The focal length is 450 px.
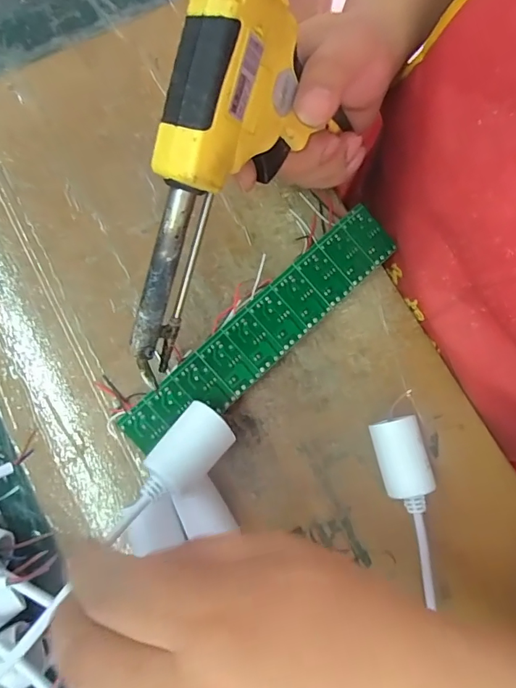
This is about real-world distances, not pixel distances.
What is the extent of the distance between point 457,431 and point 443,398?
0.071 feet

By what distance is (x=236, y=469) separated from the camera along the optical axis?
28.0 centimetres

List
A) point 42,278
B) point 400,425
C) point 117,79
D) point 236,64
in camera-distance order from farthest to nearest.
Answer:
1. point 117,79
2. point 42,278
3. point 400,425
4. point 236,64

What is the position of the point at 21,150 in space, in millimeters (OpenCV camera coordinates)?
(-163, -134, 309)

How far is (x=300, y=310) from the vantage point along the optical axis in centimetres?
28.5

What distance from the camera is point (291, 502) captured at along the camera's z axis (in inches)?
10.71

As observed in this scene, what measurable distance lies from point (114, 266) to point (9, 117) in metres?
0.134

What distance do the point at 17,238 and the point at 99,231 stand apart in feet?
0.172

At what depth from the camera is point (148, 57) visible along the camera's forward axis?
0.324 meters

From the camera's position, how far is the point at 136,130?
0.319m

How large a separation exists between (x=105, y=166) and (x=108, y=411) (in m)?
0.169

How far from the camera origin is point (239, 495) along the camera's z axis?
0.913 feet

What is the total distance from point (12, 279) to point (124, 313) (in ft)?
0.245

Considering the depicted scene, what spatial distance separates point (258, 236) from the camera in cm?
30.8

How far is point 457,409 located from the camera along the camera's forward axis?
0.948 feet

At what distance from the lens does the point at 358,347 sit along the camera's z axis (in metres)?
0.296

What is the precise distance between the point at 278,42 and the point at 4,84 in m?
0.225

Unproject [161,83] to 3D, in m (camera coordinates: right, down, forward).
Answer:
(-0.070, -0.190, 0.326)

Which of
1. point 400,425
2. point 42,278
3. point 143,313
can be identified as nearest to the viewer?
point 143,313

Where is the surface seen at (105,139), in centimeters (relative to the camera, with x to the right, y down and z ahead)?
(-10.7, -14.4, 31.5)

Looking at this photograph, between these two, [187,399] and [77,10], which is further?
[77,10]

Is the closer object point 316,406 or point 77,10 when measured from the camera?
point 316,406

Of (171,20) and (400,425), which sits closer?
(400,425)
